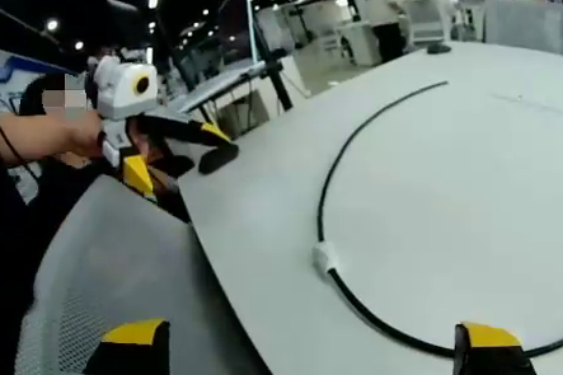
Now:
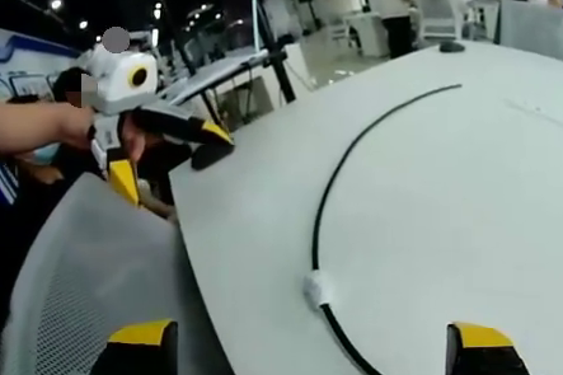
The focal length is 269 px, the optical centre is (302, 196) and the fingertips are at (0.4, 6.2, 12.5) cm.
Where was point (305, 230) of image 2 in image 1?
[309, 218]
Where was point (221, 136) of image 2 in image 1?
[224, 139]
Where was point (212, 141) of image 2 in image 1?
[216, 143]
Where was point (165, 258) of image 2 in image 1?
[182, 253]
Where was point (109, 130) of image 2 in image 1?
[119, 132]
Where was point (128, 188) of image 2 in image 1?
[144, 181]
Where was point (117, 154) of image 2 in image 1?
[129, 151]
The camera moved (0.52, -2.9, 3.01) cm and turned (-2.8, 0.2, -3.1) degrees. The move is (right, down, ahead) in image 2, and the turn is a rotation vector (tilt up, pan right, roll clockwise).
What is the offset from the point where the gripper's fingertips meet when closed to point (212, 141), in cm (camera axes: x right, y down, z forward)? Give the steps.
Match in image 1: (216, 143)
Lens distortion: small
Without the rotation = (216, 143) rotated by (2.8, -0.2, 3.1) degrees = (217, 124)
Parallax in y = 124 − 141 = -17 px
Pixels from centre = 124 − 196 = -72 px
Depth = (focal length × move down − pixels from centre × move ahead) ÷ parallax = (269 × (-2.9) − (-72) × 3.01) ÷ (-17) = (-780.1 − (-216.72)) ÷ (-17) = -563.38 ÷ (-17) = 33.1 cm
Right of the camera ≈ -11.6 cm
Down from the camera ≈ -7.2 cm
Offset = (right, down, depth) − fingertips = (-11.6, -7.2, 33.1) − (0.4, 6.2, 12.5) = (-12.0, -13.4, 20.6) cm
Would the fingertips close on that exact spot? no
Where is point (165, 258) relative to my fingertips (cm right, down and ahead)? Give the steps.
Match in image 1: (182, 253)
Lens distortion: too large to triangulate
Depth by eye ≈ 31.6 cm
Right of the camera ≈ -18.0 cm
Down from the camera ≈ 8.2 cm
Offset = (right, down, depth) − fingertips = (-18.0, 8.2, 31.6) − (0.4, 6.2, 12.5) = (-18.4, 2.0, 19.1) cm
Would the fingertips close on that exact spot? no
